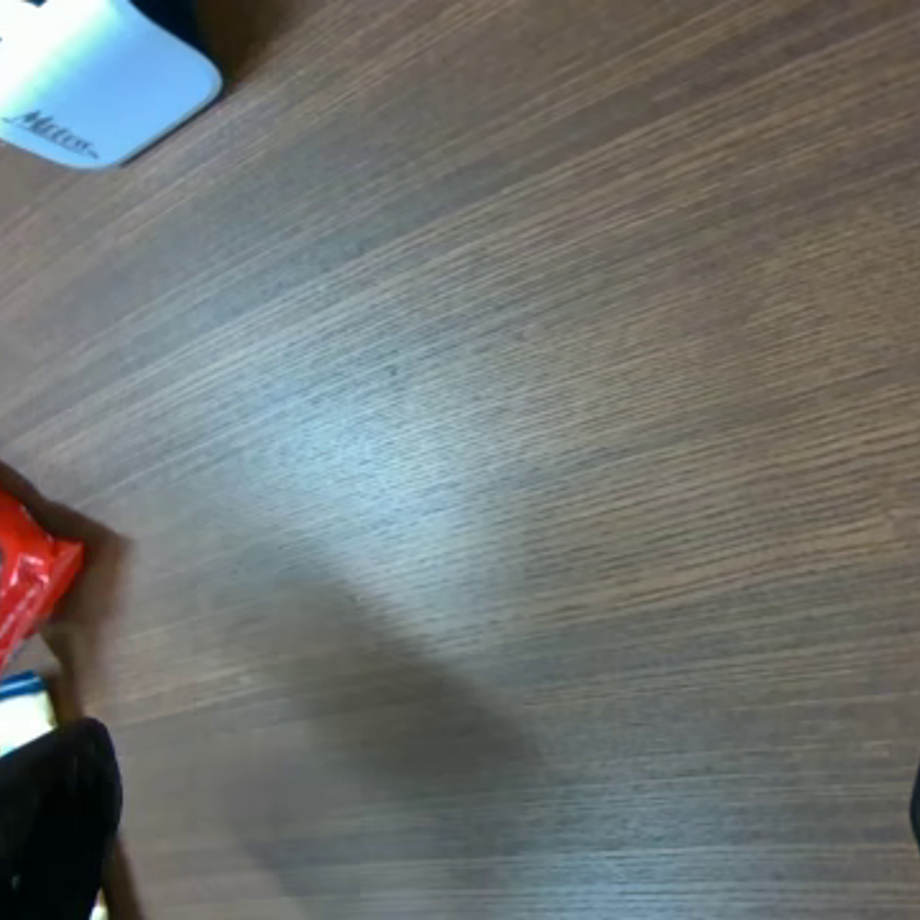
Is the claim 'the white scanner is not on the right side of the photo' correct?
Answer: Yes.
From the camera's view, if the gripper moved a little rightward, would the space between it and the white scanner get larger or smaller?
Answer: Larger.
